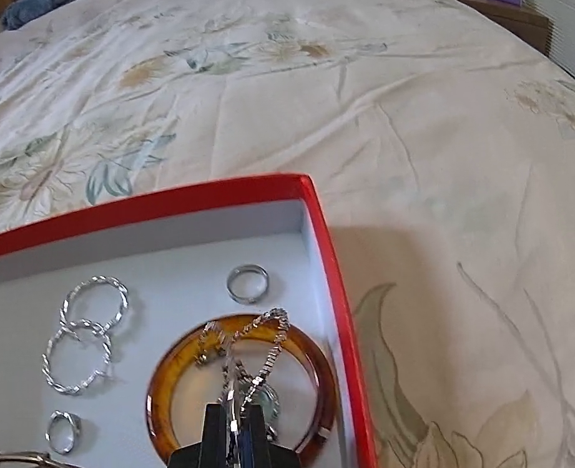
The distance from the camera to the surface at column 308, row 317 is 17 cm.
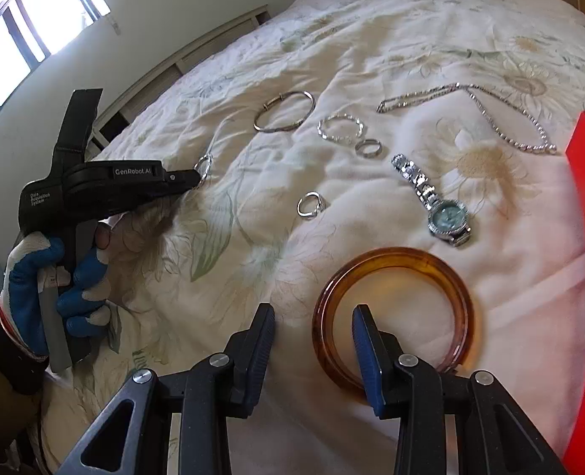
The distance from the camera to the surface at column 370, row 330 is 9 cm.
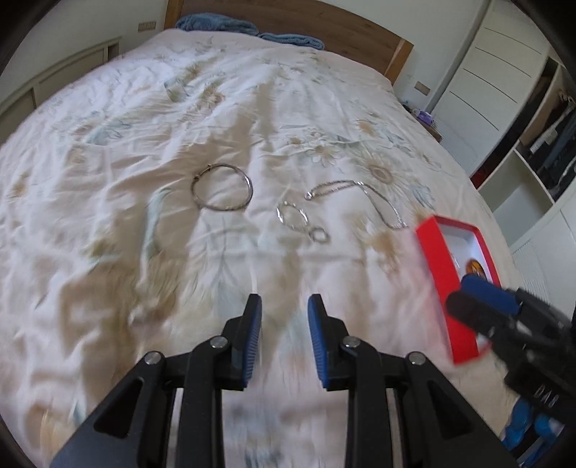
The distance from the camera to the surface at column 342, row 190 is 29 cm.
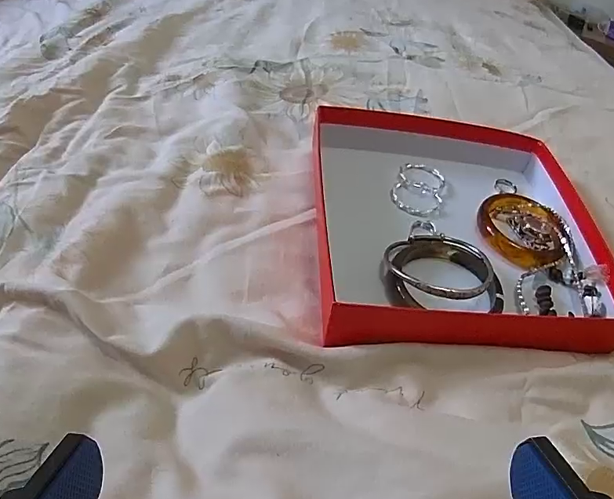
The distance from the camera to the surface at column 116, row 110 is 47 cm.
